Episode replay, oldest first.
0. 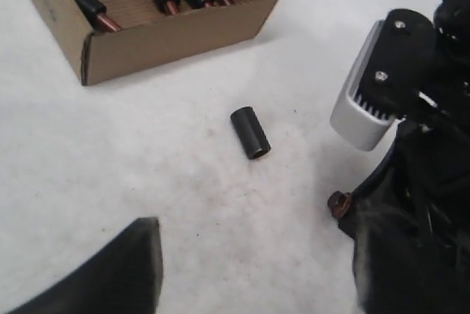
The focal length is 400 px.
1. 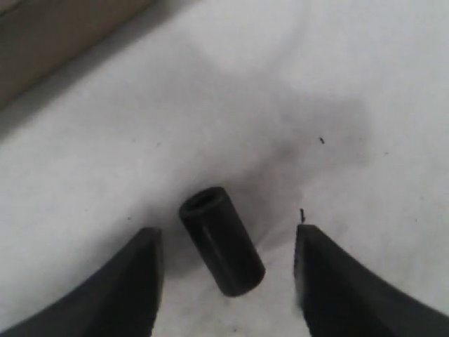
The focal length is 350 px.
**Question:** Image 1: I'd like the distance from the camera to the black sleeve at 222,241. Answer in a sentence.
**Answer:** The depth of the black sleeve at 222,241 is 12.0 cm.

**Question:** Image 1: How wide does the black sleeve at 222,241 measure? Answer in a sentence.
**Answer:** The width across the black sleeve at 222,241 works out to 1.9 cm.

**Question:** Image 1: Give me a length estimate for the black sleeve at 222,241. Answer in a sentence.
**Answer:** The longest visible dimension of the black sleeve at 222,241 is 3.9 cm.

